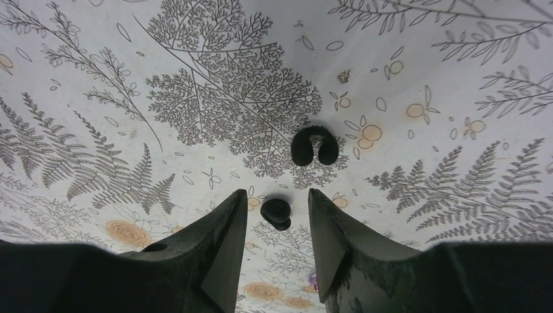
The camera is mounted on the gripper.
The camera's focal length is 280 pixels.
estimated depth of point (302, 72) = 13.7 centimeters
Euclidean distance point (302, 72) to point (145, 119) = 9.7 centimeters
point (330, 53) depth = 12.9 centimeters
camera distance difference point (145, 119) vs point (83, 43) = 2.7 centimeters
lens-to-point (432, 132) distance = 14.9 centimeters
